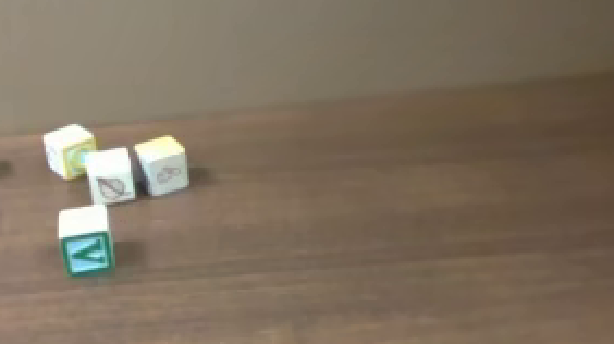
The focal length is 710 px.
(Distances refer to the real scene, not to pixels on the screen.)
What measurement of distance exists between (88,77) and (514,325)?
0.40 m

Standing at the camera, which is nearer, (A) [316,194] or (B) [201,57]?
(A) [316,194]

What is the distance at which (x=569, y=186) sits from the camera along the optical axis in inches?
20.28

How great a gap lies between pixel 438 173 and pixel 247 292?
0.19 meters

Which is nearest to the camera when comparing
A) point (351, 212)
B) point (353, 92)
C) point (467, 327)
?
point (467, 327)

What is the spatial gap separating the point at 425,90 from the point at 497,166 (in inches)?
5.84

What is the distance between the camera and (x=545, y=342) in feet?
1.24

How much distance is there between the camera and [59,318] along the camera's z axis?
39.0 centimetres

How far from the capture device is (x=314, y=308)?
40.1cm

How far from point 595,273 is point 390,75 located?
28.3 centimetres

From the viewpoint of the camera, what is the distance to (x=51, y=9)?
0.56 metres

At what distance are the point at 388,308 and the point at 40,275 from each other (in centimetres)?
20.9

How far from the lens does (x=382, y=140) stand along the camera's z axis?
581mm

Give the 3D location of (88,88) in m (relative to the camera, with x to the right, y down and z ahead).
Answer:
(-0.193, -0.074, 0.602)

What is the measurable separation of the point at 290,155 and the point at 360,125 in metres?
0.08

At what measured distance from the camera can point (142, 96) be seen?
0.62m

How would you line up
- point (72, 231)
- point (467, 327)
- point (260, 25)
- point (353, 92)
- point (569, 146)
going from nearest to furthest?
point (467, 327)
point (72, 231)
point (569, 146)
point (260, 25)
point (353, 92)

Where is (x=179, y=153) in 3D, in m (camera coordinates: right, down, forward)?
(-0.092, -0.014, 0.504)

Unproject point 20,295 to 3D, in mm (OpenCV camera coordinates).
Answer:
(-171, 73, 410)

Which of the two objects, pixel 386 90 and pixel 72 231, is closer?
pixel 72 231

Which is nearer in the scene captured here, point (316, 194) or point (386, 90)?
point (316, 194)

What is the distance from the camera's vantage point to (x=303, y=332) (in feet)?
1.26

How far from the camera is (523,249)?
44.9cm
